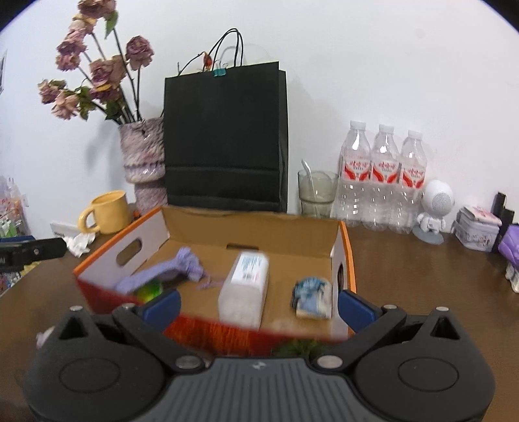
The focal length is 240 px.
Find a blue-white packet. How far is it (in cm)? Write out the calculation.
Position in the image: (313, 297)
Edge pixels: (292, 297), (331, 299)
Size in pixels = sqrt((331 - 292)^2 + (299 - 297)^2) = 39 px
Real size ≈ 5.0 cm
Distance = focal length * real size / size in pixels = 240 * 5.0 / 39 = 30.8 cm
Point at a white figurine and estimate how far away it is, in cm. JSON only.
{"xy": [434, 207], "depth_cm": 41.3}
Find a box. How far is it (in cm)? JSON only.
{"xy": [139, 246], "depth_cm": 37.6}
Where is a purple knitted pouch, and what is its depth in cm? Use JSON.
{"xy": [175, 269], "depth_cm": 32.4}
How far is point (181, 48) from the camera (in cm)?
45.0
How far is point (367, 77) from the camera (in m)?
0.393
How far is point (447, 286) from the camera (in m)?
0.309
